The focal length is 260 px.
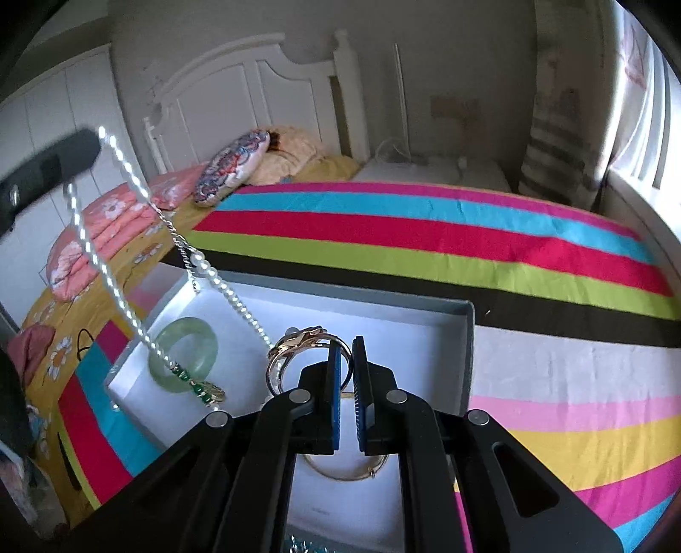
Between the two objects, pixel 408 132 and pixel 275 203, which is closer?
pixel 275 203

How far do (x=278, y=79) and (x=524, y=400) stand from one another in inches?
48.83

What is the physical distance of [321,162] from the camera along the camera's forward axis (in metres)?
0.962

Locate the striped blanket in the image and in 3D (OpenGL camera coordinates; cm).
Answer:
(425,238), at (9.3, 4.9, -28.2)

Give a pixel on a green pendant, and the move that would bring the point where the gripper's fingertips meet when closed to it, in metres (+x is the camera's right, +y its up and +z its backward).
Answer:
[199, 389], offset (-0.110, -0.046, -0.037)

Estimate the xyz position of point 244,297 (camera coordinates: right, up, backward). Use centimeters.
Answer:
(-9.7, -1.5, -24.8)

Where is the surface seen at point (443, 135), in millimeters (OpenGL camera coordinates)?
(378, 551, -823)

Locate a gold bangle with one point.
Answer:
(297, 340)

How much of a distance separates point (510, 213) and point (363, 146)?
0.814 metres

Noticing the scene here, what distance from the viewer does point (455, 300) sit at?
6.88 inches

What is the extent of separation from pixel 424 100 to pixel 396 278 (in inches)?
34.17

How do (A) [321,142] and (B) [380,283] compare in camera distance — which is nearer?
(B) [380,283]

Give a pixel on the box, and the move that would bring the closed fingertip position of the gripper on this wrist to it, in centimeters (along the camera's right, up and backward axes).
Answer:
(467, 340), offset (8.1, -0.2, -2.7)

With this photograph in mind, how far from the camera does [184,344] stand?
207 mm

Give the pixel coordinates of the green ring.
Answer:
(183,355)

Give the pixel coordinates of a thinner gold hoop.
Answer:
(347, 474)

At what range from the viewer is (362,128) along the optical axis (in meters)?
0.906

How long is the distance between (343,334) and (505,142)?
0.983m

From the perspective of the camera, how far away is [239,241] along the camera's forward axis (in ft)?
1.134

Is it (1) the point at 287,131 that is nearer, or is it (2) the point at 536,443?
(2) the point at 536,443

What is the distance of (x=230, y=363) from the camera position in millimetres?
197

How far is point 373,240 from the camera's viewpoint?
29.4 centimetres

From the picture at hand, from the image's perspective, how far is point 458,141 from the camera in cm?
81.7
